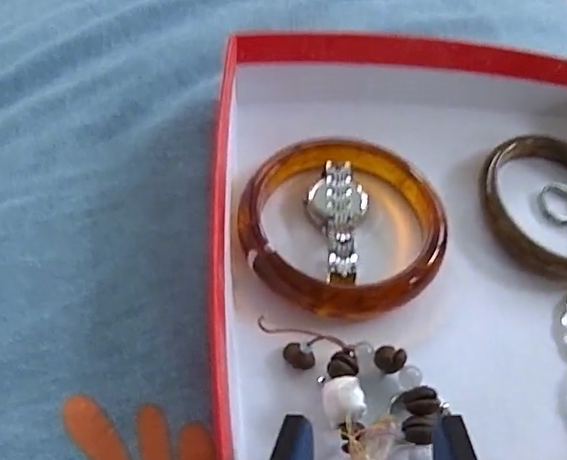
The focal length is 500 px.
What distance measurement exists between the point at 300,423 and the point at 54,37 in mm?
251

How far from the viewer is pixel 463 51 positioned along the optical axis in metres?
0.203

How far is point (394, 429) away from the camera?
14.2cm

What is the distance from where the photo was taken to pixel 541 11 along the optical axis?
1.013 ft

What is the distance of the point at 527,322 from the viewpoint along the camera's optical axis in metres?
0.167

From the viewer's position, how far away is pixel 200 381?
0.151 meters

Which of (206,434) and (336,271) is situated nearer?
(206,434)

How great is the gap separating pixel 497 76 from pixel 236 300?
0.156 meters

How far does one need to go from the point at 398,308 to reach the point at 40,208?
145 mm

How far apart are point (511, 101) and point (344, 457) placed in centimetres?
18.2

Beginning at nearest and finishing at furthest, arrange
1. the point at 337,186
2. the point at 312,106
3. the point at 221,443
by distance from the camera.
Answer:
1. the point at 221,443
2. the point at 337,186
3. the point at 312,106

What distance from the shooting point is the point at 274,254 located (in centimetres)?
16.6

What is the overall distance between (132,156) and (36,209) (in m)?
0.045

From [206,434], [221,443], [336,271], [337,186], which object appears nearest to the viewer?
[221,443]

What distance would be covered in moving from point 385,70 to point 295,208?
7.7 cm

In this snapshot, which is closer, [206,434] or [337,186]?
[206,434]

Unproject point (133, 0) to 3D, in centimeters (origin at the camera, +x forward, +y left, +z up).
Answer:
(27.3, 9.5, 14.0)

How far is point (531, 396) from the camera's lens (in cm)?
15.1

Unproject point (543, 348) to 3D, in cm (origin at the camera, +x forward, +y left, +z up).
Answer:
(16.1, -9.5, -4.2)

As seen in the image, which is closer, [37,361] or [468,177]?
[37,361]

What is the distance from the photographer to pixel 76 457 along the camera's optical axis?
134mm

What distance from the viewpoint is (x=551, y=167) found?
0.689 feet

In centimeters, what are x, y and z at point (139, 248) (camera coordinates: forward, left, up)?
(17.7, 5.3, -0.6)
